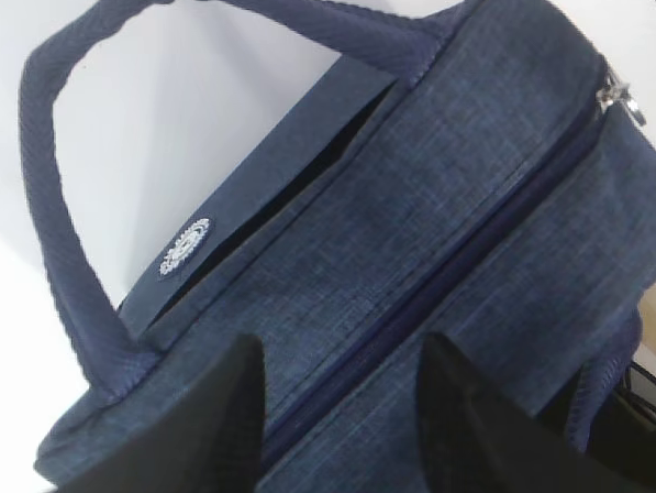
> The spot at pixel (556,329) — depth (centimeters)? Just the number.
16.8
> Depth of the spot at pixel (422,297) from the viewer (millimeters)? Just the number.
168
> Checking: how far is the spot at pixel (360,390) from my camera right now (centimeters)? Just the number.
17.5
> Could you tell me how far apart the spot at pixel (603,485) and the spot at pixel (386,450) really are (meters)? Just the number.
0.118
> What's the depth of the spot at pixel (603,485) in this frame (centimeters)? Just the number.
6.7
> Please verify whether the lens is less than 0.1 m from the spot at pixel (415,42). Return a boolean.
False
